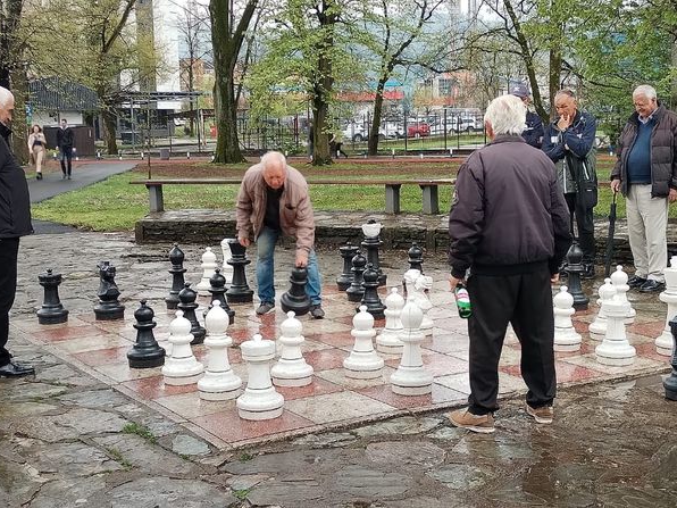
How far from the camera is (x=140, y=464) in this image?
431 cm

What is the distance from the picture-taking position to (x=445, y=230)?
11618 mm

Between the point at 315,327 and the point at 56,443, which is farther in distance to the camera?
the point at 315,327

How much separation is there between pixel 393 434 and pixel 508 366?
153cm

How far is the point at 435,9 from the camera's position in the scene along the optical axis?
124 feet

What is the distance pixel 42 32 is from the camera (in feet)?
78.9

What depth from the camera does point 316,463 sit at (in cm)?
427

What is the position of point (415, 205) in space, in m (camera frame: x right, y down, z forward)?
(1.33, -0.85, 15.45)

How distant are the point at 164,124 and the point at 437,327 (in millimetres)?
59542

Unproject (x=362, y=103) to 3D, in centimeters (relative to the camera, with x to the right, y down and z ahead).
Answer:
(104, -641, 3815)

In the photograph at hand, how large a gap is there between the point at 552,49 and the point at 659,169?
10.6 meters

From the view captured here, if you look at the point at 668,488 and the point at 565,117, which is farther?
the point at 565,117

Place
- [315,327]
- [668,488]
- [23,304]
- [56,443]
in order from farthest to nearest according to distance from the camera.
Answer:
1. [23,304]
2. [315,327]
3. [56,443]
4. [668,488]

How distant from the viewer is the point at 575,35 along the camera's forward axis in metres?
16.2

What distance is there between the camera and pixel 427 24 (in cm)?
3621

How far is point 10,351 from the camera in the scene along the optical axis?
6.70 m

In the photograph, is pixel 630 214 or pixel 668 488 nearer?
pixel 668 488

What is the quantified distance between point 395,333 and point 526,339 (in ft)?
5.91

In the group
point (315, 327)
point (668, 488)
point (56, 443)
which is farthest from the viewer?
point (315, 327)

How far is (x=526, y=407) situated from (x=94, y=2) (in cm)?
3303

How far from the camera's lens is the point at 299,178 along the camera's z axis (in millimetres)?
7410

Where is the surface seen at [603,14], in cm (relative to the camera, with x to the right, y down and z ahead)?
(437, -395, 1467)

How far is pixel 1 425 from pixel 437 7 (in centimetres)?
3513
